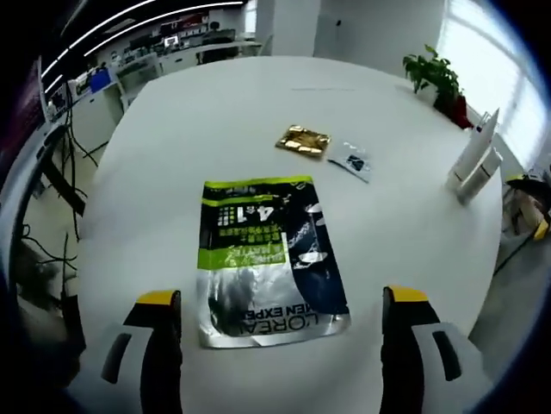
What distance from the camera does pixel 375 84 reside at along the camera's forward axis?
561mm

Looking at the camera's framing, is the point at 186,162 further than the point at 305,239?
Yes

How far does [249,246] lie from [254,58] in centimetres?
91.3

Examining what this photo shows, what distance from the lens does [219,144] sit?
231mm

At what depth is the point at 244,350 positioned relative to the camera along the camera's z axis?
0.103 meters

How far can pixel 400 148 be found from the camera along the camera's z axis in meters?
0.264

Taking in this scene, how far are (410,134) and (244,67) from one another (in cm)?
58.4

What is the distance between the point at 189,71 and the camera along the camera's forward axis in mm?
544

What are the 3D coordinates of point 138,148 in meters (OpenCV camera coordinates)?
(-0.238, -0.098, 0.228)

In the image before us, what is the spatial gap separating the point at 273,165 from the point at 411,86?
1393mm

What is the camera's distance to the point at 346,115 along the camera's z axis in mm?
312

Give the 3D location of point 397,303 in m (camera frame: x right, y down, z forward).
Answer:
(0.058, 0.048, 0.067)

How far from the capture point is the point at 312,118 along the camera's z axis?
0.286m

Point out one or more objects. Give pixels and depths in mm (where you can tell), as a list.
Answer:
- potted plant (435, 73)
- small gold packet (302, 140): 242 mm
- bench (181, 120): 275 mm

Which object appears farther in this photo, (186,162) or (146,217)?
(186,162)

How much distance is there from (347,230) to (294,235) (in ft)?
0.173

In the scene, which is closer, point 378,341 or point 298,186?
point 378,341

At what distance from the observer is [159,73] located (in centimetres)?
100.2
